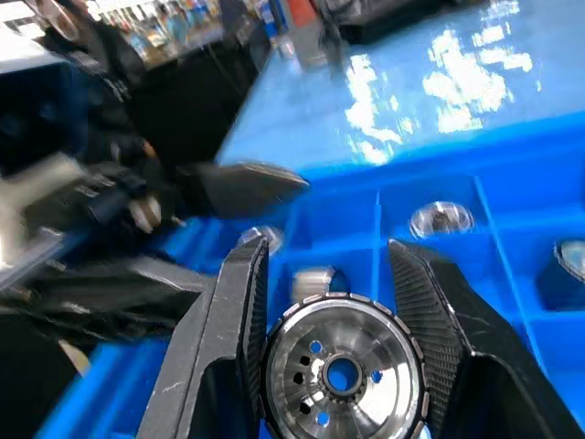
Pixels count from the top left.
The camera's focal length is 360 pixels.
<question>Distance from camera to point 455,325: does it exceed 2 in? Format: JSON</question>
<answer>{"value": true}</answer>
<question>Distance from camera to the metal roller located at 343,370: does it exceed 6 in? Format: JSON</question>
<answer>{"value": false}</answer>
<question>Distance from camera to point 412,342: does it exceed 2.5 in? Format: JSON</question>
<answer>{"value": true}</answer>
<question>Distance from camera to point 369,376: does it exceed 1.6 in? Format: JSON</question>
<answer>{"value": true}</answer>
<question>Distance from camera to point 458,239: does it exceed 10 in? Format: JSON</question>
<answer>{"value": false}</answer>
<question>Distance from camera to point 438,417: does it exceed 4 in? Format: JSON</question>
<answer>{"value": false}</answer>
